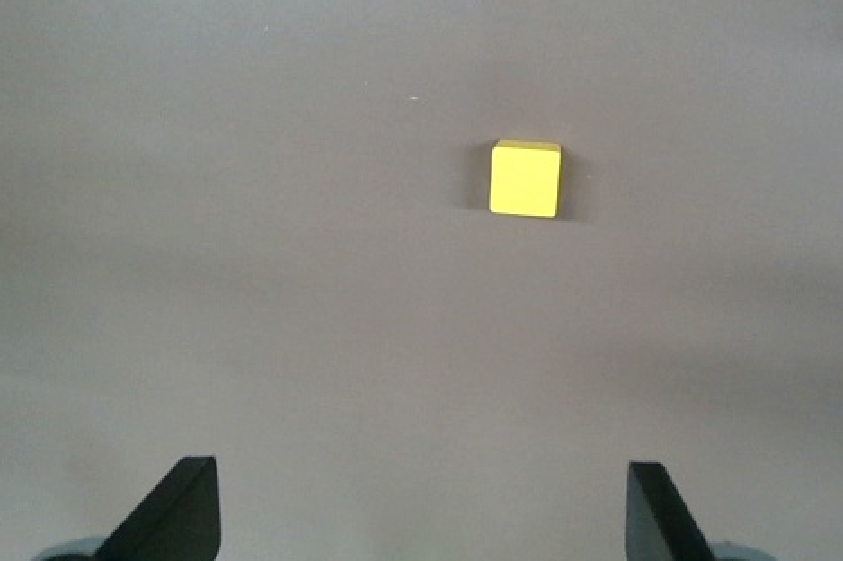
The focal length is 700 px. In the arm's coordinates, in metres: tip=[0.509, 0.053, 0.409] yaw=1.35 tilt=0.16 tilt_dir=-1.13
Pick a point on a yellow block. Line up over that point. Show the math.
Yellow block: at (525, 168)
Going straight down, the gripper lands at: (518, 199)
Offset right in the picture ≈ 0.005 m
Offset up in the picture ≈ 0.024 m
Picture right, in the arm's axes = (cos(yaw), sin(yaw)) = (cos(1.35), sin(1.35)) = (0.219, 0.976)
Picture up, in the arm's axes = (-sin(yaw), cos(yaw)) = (-0.976, 0.219)
Move = offset right × picture right + offset up × picture up = 0.005 × (0.219, 0.976) + 0.024 × (-0.976, 0.219) = (-0.022, 0.010) m
Goal = tip + move = (0.509, 0.053) + (-0.022, 0.010) = (0.487, 0.063) m
Length of the move = √((-0.022)² + 0.010²) = 0.024 m
Lined up already (within 0.02 m)? 0.024 ≥ 0.02, so no
